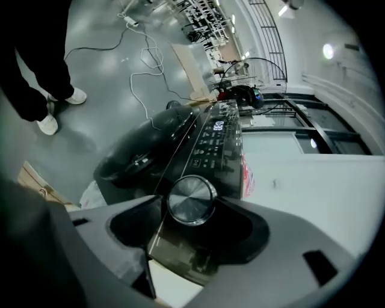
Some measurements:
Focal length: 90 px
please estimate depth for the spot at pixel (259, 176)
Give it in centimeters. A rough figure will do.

75

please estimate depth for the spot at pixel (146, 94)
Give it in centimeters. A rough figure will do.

83

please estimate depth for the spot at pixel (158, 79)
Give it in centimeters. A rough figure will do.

94

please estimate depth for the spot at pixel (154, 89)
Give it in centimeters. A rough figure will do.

92

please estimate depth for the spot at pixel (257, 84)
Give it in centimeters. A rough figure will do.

279

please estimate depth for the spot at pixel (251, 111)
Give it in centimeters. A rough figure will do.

203

